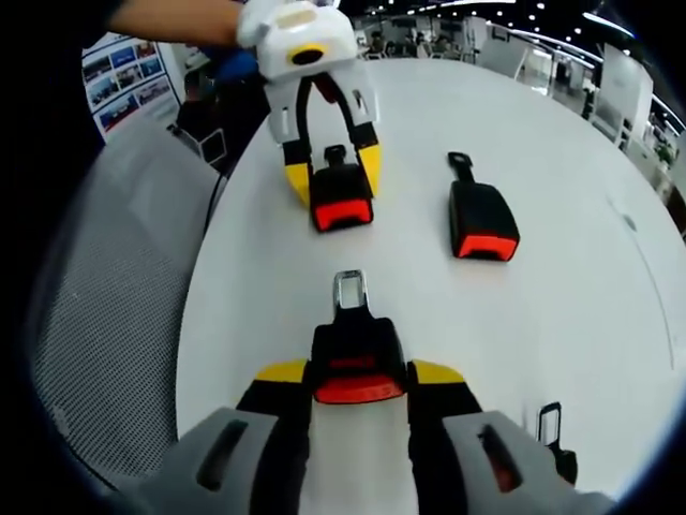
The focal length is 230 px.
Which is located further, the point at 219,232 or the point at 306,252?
the point at 219,232

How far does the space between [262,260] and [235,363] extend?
9.3cm

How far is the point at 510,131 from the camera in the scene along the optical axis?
0.920 ft

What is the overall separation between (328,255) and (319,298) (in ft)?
0.12

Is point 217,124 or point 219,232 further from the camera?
point 217,124

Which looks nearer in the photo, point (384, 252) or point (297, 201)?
point (384, 252)

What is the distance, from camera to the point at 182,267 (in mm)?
210

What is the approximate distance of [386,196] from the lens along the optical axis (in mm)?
213

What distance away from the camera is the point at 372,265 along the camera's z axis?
17.1 centimetres

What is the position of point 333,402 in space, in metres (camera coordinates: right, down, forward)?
(-0.009, 0.075, 0.104)

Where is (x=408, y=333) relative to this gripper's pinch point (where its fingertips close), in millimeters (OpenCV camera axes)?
(33, -16, 13)

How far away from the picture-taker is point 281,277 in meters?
0.18

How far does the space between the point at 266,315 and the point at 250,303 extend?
0.068 ft

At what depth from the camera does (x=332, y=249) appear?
0.19 metres

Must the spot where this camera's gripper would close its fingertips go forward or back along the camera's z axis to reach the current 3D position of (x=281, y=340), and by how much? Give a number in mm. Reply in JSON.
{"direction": "forward", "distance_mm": 23}

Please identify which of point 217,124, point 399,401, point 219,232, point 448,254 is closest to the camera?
point 399,401

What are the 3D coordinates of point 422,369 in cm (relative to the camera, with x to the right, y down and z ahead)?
(3.4, 5.1, 9.5)

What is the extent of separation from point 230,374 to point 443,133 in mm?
386

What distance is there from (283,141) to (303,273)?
0.12m

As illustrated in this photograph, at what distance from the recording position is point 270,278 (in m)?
0.18

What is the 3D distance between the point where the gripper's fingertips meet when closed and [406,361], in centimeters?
3.0

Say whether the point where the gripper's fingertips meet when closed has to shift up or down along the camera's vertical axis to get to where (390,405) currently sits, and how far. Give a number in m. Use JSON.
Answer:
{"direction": "down", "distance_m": 0.023}

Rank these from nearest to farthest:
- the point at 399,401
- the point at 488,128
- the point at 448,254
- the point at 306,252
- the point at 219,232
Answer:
the point at 399,401, the point at 448,254, the point at 306,252, the point at 219,232, the point at 488,128

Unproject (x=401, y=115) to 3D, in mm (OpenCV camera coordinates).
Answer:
(89, -263, 337)

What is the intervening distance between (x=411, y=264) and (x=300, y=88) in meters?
0.18

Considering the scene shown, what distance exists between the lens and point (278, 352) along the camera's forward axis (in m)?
0.14

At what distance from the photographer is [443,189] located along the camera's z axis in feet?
0.68
